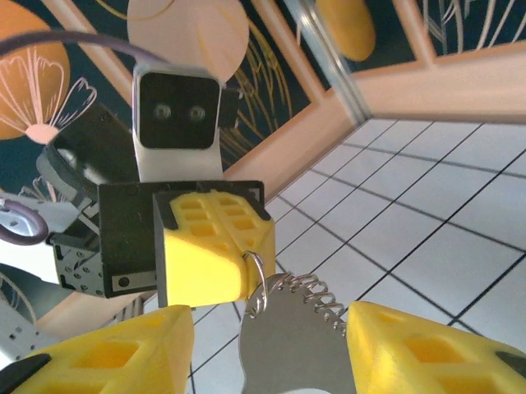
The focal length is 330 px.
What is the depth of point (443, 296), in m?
0.340
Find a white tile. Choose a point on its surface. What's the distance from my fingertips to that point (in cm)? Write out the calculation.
Where the fingertips would meet: at (269, 320), depth ≈ 9.3 cm
White tile: at (397, 231), depth ≈ 45.1 cm
Forward = object depth - fingertip depth = 45.1 - 9.3 = 35.8 cm
Right of the fingertips ≈ 18.6 cm
Down from the fingertips ≈ 1.0 cm
Total distance = √(forward² + right² + down²) = √(35.8² + 18.6² + 1.0²) = 40.4 cm
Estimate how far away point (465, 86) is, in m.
0.537
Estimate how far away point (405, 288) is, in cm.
37.4
